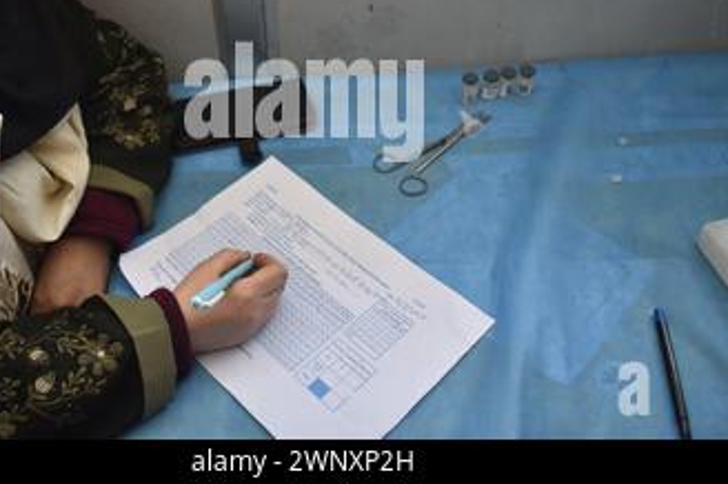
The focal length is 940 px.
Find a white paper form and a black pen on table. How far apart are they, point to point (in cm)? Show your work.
White paper form: pixel (325, 309), depth ≈ 84.0 cm
Black pen on table: pixel (673, 374), depth ≈ 77.7 cm
Difference across the image ≈ 29.0 cm
Depth difference = 84.0 − 77.7 = 6.3 cm
Distance = √(difference across the image² + depth difference²) = √(29.0² + 6.3²) = 29.7 cm
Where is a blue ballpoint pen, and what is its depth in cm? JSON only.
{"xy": [223, 285], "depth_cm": 81.1}
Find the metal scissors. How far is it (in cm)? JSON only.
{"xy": [429, 156], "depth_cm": 99.0}
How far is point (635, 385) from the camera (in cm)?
77.8
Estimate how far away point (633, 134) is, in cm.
99.8
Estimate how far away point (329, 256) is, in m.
0.886
